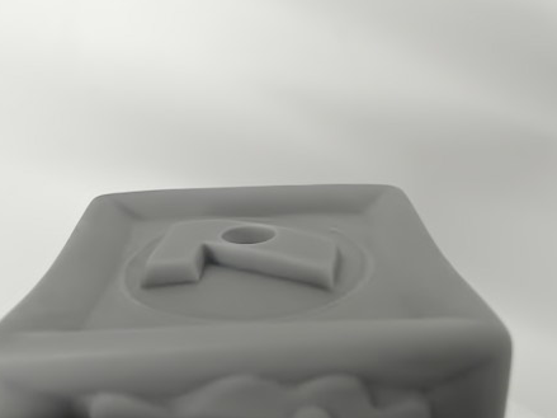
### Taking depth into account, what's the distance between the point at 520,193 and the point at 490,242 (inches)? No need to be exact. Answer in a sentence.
I get 1 inch.

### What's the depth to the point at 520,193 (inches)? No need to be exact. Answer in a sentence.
The point at 520,193 sits about 10 inches away.

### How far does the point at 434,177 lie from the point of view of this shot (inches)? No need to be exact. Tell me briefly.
Roughly 10 inches from the viewpoint.

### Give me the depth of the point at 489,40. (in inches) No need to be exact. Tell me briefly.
9 inches, roughly.

